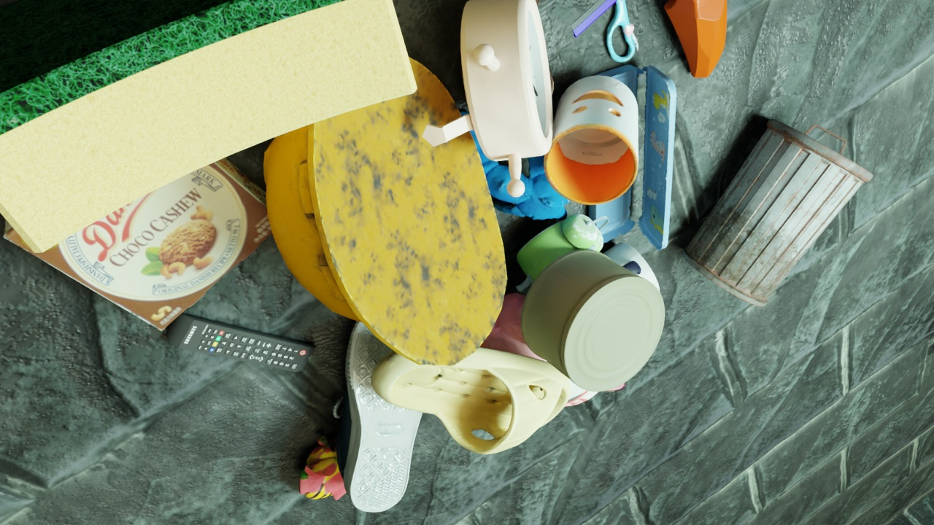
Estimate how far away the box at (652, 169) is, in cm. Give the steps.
Edge pixels: (630, 65), (618, 237)
Actual size parallel to the image plane ≈ 18.4 cm
Size in the image = √((630 - 618)² + (237 - 65)²) = 172 px
Focal length ≈ 670 px
Distance from the camera = focal length × actual size / size in the image = 670 × 18.4 / 172 = 71.7 cm
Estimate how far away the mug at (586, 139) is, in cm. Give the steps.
Edge pixels: (591, 75), (591, 204)
Actual size parallel to the image plane ≈ 12.1 cm
Size in the image = 204 - 75 = 129 px
Distance from the camera = focal length × actual size / size in the image = 670 × 12.1 / 129 = 62.8 cm
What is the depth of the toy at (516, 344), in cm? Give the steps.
Edge pixels: (505, 295), (582, 402)
Actual size parallel to the image plane ≈ 16.0 cm
Size in the image = √((582 - 505)² + (402 - 295)²) = 132 px
Distance from the camera = focal length × actual size / size in the image = 670 × 16.0 / 132 = 81.2 cm
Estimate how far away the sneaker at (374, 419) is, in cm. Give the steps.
Edge pixels: (385, 345), (368, 512)
Actual size parallel to the image plane ≈ 18.5 cm
Size in the image = √((385 - 368)² + (512 - 345)²) = 168 px
Distance from the camera = focal length × actual size / size in the image = 670 × 18.5 / 168 = 73.8 cm
